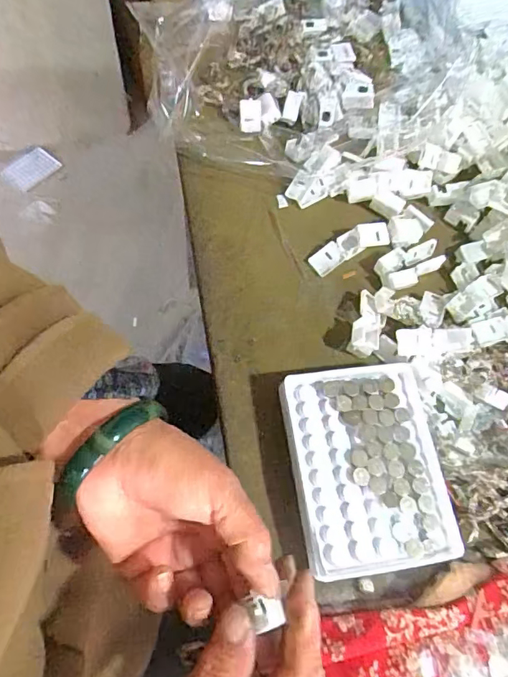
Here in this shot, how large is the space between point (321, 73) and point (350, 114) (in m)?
0.057

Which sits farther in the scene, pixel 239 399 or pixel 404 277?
pixel 404 277

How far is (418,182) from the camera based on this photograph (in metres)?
0.431

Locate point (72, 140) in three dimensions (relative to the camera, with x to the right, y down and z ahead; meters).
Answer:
(-0.458, -0.500, 1.235)

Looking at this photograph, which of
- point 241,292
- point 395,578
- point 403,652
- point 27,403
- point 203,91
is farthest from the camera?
point 203,91

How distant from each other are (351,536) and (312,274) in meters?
0.202

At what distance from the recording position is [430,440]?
0.344 metres

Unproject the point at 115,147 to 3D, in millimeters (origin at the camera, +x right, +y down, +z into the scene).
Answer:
(-355, -489, 1253)

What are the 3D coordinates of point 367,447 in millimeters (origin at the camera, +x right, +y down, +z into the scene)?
(75, 72, 323)

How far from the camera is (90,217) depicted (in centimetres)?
123.0

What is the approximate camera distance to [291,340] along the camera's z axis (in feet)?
1.247

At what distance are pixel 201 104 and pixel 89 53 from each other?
80.0cm

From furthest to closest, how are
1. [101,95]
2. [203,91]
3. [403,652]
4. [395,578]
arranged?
1. [101,95]
2. [203,91]
3. [395,578]
4. [403,652]

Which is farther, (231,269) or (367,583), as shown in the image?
(231,269)

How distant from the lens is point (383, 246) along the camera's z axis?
410mm

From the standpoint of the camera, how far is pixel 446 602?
0.296 metres

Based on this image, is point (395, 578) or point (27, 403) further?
point (395, 578)

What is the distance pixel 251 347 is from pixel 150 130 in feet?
3.431

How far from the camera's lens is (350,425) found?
0.330 metres

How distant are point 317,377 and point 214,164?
8.39 inches

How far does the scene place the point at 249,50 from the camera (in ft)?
1.603

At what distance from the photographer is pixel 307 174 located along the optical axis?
16.67 inches

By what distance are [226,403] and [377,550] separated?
0.451 ft
